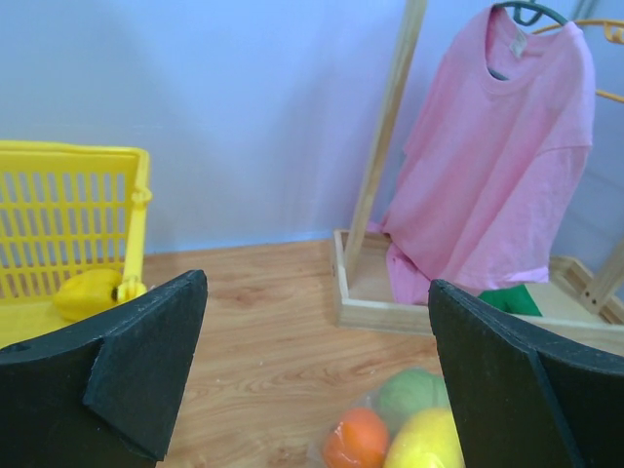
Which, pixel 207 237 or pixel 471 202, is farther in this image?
pixel 207 237

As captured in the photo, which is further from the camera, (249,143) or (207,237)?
(207,237)

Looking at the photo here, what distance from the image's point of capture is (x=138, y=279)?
0.30 meters

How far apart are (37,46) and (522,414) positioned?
67.3 centimetres

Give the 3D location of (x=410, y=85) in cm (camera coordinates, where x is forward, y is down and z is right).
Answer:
(74.5, -29.9, 18.3)

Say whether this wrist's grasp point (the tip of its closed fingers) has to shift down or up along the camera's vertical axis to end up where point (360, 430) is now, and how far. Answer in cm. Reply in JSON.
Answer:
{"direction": "down", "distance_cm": 17.5}

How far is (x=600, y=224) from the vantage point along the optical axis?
0.80 meters

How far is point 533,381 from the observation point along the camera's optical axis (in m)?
0.08

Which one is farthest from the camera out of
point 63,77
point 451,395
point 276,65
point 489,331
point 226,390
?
point 276,65

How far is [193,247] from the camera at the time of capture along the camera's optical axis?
29.52 inches

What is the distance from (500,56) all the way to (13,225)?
714 millimetres

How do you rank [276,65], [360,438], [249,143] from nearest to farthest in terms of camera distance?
[360,438] < [276,65] < [249,143]

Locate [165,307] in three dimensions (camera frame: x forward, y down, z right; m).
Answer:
(0.111, 0.021, -0.045)

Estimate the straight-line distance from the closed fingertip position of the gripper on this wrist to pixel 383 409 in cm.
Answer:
35.2

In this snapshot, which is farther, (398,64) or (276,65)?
(276,65)

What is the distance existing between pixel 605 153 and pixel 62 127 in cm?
100.8

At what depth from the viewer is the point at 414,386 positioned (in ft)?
1.49

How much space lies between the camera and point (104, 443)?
8.2cm

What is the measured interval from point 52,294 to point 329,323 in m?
0.42

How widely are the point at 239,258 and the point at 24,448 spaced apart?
2.237 ft

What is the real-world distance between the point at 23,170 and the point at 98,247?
14.4 cm

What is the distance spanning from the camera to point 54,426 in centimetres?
6.7

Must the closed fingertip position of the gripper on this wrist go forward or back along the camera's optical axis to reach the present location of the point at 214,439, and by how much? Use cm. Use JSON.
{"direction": "forward", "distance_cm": 29.0}

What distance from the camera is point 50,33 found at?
1.670 feet

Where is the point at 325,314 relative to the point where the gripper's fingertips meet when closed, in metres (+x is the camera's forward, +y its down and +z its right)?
(0.498, 0.112, 0.013)

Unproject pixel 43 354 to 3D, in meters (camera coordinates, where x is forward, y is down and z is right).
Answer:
(0.067, 0.021, -0.049)

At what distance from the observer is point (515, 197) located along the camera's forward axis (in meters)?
0.44
